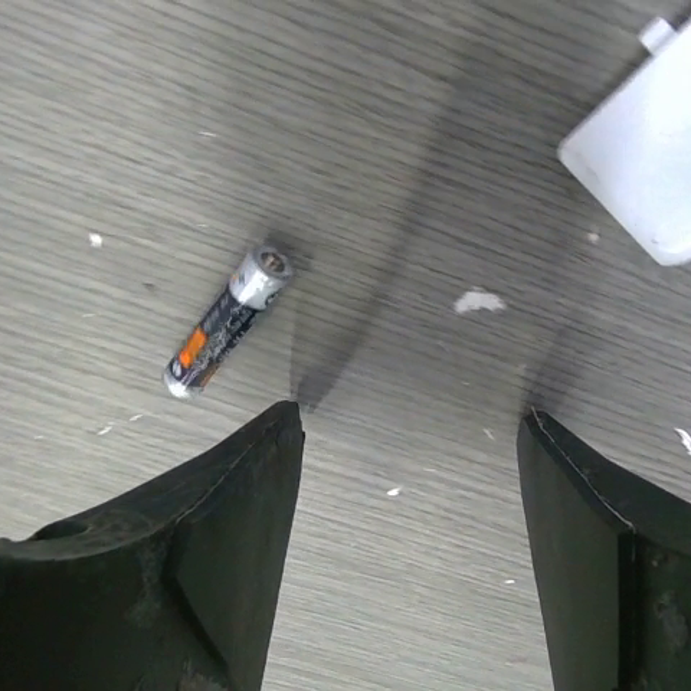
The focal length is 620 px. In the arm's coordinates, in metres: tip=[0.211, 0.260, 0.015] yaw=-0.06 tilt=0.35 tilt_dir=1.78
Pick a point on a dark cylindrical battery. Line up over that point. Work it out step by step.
Dark cylindrical battery: pixel (258, 281)
Spot straight below the gripper: (409, 409)
Error right in the image: about -0.030 m
Error up in the image: about 0.037 m
Image right, in the arm's axes = (cos(yaw), sin(yaw)) = (cos(-0.06), sin(-0.06)) = (0.998, -0.060)
Image up, in the arm's axes = (-sin(yaw), cos(yaw)) = (0.060, 0.998)
Move = error right * image right + error up * image up = -0.030 * (0.998, -0.060) + 0.037 * (0.060, 0.998) = (-0.028, 0.039) m
New position = tip + move = (0.211, 0.260) + (-0.028, 0.039) = (0.183, 0.299) m
Distance to move = sqrt((-0.028)^2 + 0.039^2) = 0.048 m
Lined up before moving (within 0.02 m)? 0.048 >= 0.02, so no
